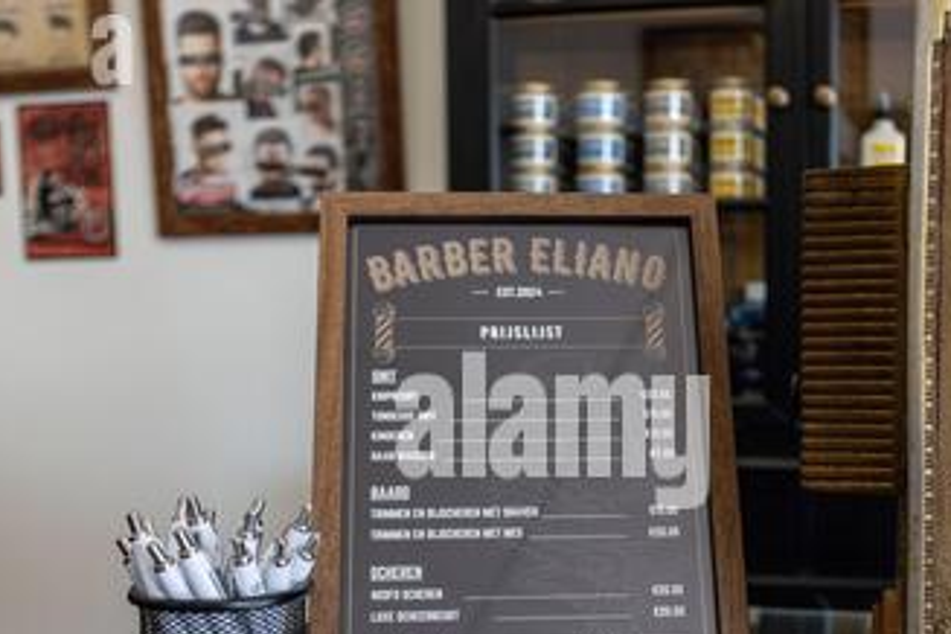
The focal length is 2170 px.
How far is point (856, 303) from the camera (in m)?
1.19
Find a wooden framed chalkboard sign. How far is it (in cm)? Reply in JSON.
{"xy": [533, 463], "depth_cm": 120.4}
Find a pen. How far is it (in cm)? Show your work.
Pixel: (143, 556)
Opposite edges: (132, 513), (152, 597)
Size in pixels = √((152 − 132)² + (597 − 513)²) = 86 px
True size ≈ 4.4 cm
Distance from the camera = focal length × true size ÷ size in pixels = 2170 × 4.4 ÷ 86 = 111.0 cm
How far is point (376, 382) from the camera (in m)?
1.21
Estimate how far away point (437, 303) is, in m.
1.23
